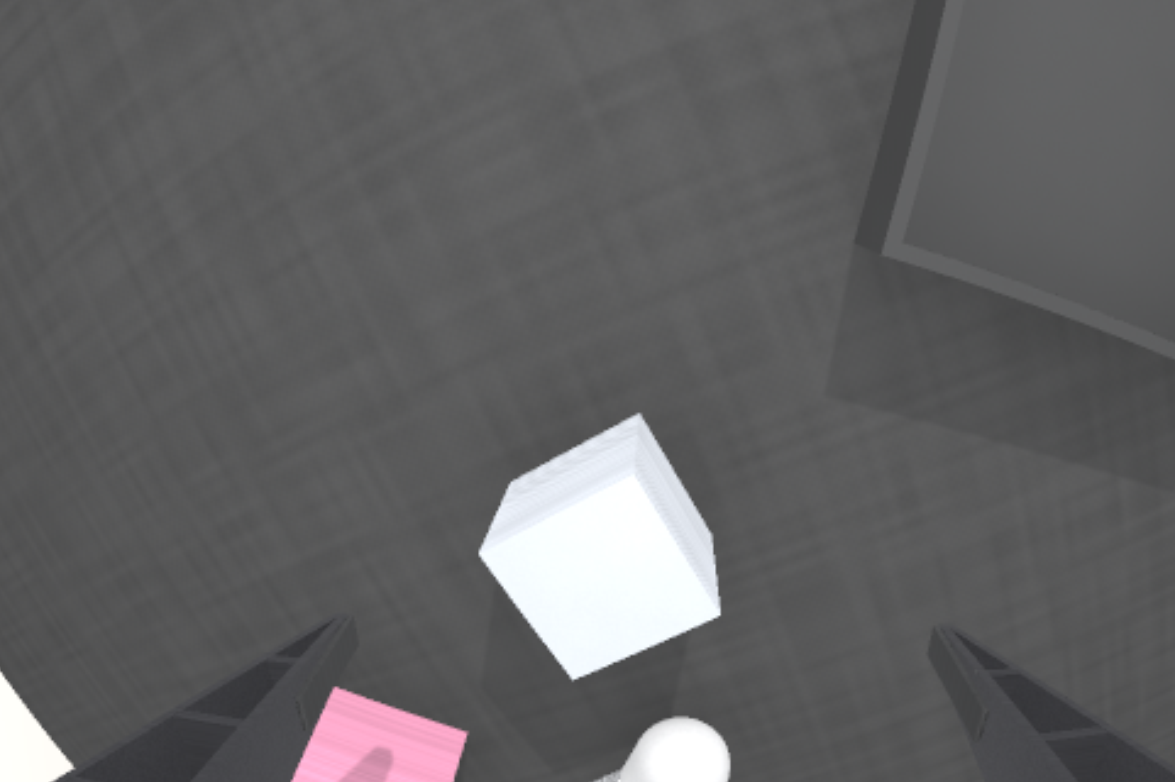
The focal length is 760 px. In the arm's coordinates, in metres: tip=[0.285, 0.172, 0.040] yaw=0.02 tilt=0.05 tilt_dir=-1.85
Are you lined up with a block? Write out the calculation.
Block: pixel (604, 551)
Spot straight below the gripper: (645, 587)
Gap right in the image ≈ -0.007 m
Gap up in the image ≈ 0.008 m
Image right, in the arm's axes = (cos(yaw), sin(yaw)) = (cos(0.02), sin(0.02)) = (1.000, 0.020)
Image up, in the arm's axes = (-sin(yaw), cos(yaw)) = (-0.020, 1.000)
Move = gap right * image right + gap up * image up = -0.007 * (1.000, 0.020) + 0.008 * (-0.020, 1.000) = (-0.007, 0.008) m
New position = tip + move = (0.285, 0.172) + (-0.007, 0.008) = (0.278, 0.180) m
Length of the move = sqrt((-0.007)^2 + 0.008^2) = 0.011 m
Lined up (within 0.02 m)? 0.011 < 0.02, so yes
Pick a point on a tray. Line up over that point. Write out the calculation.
Tray: pixel (1120, 111)
Spot straight below the gripper: (645, 587)
Gap right in the image ≈ 0.101 m
Gap up in the image ≈ 0.099 m
Image right, in the arm's axes = (cos(yaw), sin(yaw)) = (cos(0.02), sin(0.02)) = (1.000, 0.020)
Image up, in the arm's axes = (-sin(yaw), cos(yaw)) = (-0.020, 1.000)
Move = gap right * image right + gap up * image up = 0.101 * (1.000, 0.020) + 0.099 * (-0.020, 1.000) = (0.099, 0.101) m
New position = tip + move = (0.285, 0.172) + (0.099, 0.101) = (0.384, 0.273) m
Length of the move = sqrt(0.099^2 + 0.101^2) = 0.141 m
Lined up before the move (within 0.02 m)? 0.141 >= 0.02, so no
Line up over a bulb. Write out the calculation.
Bulb: pixel (665, 773)
Spot straight below the gripper: (645, 587)
Gap right in the image ≈ 0.006 m
Gap up in the image ≈ -0.061 m
Image right, in the arm's axes = (cos(yaw), sin(yaw)) = (cos(0.02), sin(0.02)) = (1.000, 0.020)
Image up, in the arm's axes = (-sin(yaw), cos(yaw)) = (-0.020, 1.000)
Move = gap right * image right + gap up * image up = 0.006 * (1.000, 0.020) + (-0.061) * (-0.020, 1.000) = (0.007, -0.061) m
New position = tip + move = (0.285, 0.172) + (0.007, -0.061) = (0.292, 0.111) m
Length of the move = sqrt(0.007^2 + (-0.061)^2) = 0.061 m
Lined up before the move (within 0.02 m)? 0.061 >= 0.02, so no
